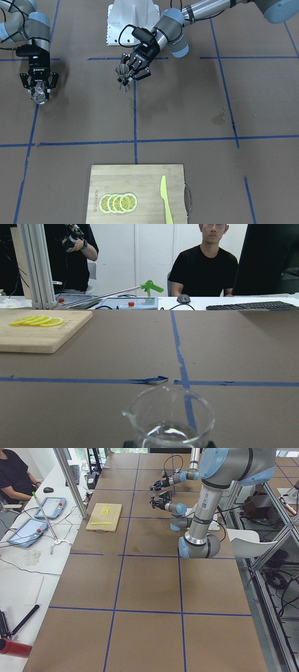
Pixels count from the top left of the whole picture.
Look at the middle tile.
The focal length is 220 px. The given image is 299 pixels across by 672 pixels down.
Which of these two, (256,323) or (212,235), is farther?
(212,235)

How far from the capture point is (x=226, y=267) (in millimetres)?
1556

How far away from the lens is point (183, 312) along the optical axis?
0.669 meters

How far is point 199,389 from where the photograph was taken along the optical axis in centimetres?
30.7

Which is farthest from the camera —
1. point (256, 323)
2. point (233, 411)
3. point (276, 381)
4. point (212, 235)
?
point (212, 235)

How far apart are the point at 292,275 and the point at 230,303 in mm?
441

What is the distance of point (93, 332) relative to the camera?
0.510m

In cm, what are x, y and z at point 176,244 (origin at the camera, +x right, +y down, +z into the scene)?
(28.9, -100.4, 238.1)

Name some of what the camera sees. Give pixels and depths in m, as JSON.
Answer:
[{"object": "cup", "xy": [169, 420], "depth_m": 0.220}]

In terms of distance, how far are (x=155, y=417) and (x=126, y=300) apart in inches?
38.06

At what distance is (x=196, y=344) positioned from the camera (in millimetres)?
450

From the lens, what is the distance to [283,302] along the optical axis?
1147 mm

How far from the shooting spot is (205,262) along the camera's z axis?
1.556m

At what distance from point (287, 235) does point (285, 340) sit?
1.343 ft

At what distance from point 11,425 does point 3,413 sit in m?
0.028

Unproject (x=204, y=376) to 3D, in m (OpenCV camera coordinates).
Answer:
(0.086, 0.064, 0.341)

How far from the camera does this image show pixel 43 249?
2.010ft

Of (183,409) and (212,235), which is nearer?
(183,409)
